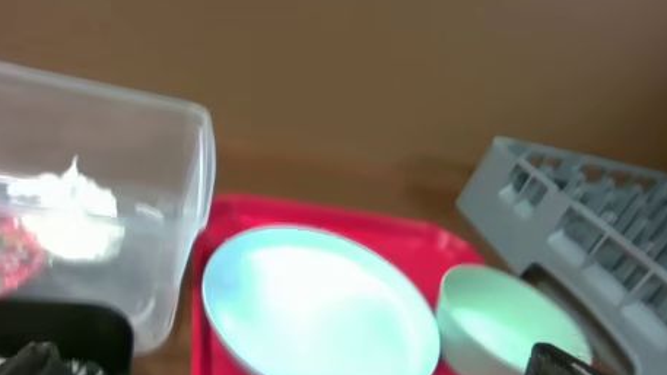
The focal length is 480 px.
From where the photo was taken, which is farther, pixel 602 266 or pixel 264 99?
pixel 264 99

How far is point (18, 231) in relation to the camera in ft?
0.804

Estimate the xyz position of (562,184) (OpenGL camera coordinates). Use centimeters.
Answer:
(31.4, 0.3, -67.5)

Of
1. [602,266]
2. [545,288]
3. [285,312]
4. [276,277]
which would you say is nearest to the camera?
[285,312]

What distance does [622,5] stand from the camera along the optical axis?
2.173ft

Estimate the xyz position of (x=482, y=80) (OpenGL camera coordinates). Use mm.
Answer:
(203, 146, -669)

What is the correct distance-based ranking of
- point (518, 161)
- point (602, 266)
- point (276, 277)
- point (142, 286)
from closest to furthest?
point (142, 286)
point (276, 277)
point (602, 266)
point (518, 161)

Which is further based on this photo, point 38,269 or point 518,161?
point 518,161

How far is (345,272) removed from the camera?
428 millimetres

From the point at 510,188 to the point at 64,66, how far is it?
0.540 m

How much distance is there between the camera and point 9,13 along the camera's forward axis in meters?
0.484

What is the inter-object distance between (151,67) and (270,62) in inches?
5.63

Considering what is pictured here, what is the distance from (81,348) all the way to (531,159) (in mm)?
585

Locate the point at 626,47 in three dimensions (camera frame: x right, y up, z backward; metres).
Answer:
(0.411, 0.196, -0.697)

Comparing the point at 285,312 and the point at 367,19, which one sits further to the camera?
the point at 367,19

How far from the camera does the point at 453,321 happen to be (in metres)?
0.354

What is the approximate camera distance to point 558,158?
67.1cm

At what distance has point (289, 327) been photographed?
34.9 cm

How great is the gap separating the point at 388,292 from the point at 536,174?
248mm

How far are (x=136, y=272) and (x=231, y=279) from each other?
102mm

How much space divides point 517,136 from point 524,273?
0.876 ft

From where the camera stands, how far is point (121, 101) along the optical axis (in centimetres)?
37.1

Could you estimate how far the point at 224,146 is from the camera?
0.588 meters
